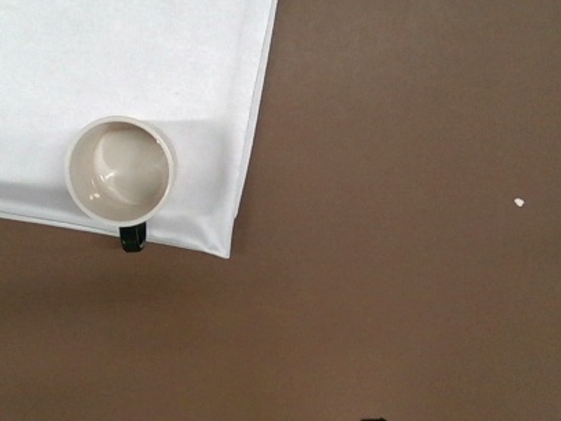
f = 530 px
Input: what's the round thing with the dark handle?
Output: It's a mug with an off-white inside.
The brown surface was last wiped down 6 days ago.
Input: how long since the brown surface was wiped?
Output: The brown surface was last wiped 6 days ago.
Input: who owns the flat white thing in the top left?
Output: The photo doesn't show who owns the flat white thing, so I can't tell.
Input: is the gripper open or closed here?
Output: Can't tell, jaws aren't clearly visible
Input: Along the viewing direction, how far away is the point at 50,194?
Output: 52.6 cm
